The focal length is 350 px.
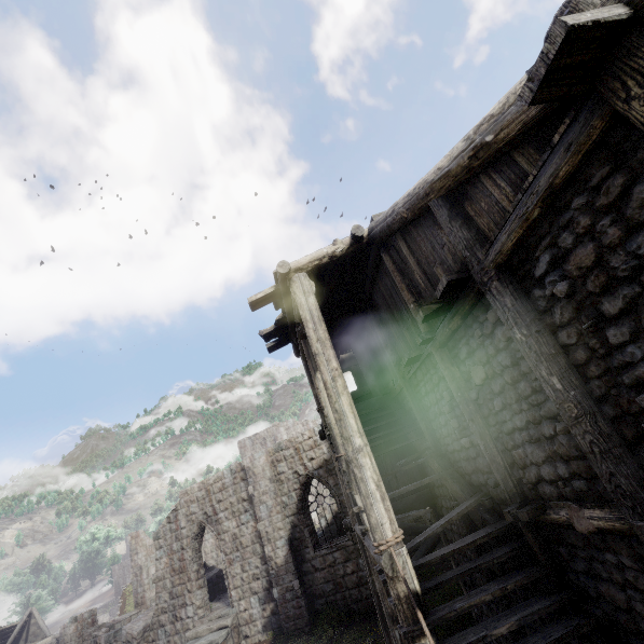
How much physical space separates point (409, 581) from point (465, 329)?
3700 millimetres

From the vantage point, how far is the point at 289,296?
8081 mm

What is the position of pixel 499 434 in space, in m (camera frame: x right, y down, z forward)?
(2.72, 1.70, 5.24)

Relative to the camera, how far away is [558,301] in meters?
3.43

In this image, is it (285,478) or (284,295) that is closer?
(284,295)

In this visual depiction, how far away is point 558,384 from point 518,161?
232 cm

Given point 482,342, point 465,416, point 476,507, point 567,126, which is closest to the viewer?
point 567,126

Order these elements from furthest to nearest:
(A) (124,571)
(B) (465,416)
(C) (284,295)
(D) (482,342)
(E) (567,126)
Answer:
1. (A) (124,571)
2. (C) (284,295)
3. (B) (465,416)
4. (D) (482,342)
5. (E) (567,126)

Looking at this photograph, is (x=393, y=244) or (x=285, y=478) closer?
(x=393, y=244)

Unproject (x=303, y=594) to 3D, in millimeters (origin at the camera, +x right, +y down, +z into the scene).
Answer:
(-765, 11689, 14956)

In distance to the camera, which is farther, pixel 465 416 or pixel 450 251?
pixel 465 416

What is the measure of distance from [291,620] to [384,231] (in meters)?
16.6

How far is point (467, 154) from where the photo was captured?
12.9 ft

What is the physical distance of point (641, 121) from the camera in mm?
2201

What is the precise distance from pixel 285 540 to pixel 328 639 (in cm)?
382

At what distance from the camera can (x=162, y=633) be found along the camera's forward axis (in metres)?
17.3

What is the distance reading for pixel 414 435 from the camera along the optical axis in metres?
8.76

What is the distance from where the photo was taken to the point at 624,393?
9.78 feet

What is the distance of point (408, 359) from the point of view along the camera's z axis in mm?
7043

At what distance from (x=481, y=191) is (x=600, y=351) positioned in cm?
219

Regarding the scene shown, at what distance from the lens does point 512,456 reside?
5056mm

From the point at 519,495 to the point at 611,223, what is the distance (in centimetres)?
416

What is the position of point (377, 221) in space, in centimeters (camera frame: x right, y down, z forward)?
(117, -212, 723)
